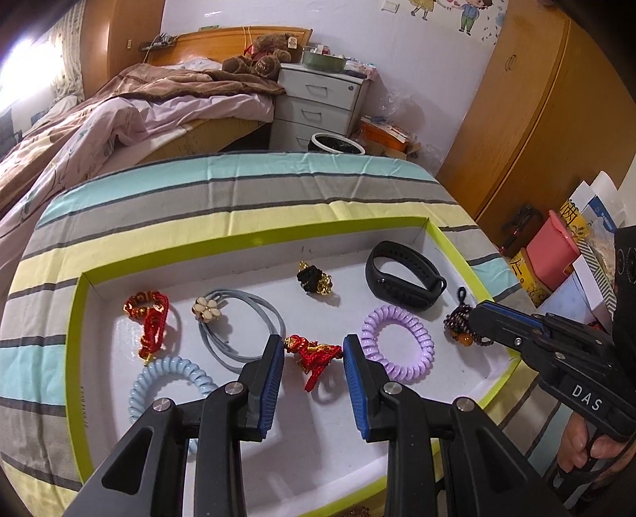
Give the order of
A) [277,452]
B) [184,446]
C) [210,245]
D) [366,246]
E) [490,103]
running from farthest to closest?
1. [490,103]
2. [366,246]
3. [210,245]
4. [277,452]
5. [184,446]

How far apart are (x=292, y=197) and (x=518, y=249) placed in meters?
0.988

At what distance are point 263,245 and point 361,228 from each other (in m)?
0.076

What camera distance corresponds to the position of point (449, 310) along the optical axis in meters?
0.184

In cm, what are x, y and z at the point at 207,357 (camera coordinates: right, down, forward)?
(-6.1, 4.5, 12.4)

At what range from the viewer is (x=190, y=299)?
142 millimetres

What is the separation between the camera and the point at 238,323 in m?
0.141

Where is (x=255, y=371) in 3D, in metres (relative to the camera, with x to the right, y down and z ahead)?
(-0.024, 0.037, 0.090)

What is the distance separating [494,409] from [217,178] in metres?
0.336

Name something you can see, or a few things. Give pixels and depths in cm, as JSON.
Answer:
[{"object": "green-rimmed tray", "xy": [254, 235], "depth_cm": 14.9}, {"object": "red knotted charm", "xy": [314, 356], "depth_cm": 11.9}]

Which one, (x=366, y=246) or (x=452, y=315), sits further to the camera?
(x=366, y=246)

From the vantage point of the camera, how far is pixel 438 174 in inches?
54.06

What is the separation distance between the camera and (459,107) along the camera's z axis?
3.361ft

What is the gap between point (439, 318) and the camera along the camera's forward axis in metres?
0.176

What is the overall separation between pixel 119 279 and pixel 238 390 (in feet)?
0.373

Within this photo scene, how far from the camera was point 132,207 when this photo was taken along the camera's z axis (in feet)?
0.597

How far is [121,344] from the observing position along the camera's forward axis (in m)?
0.112

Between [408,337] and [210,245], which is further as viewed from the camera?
[408,337]
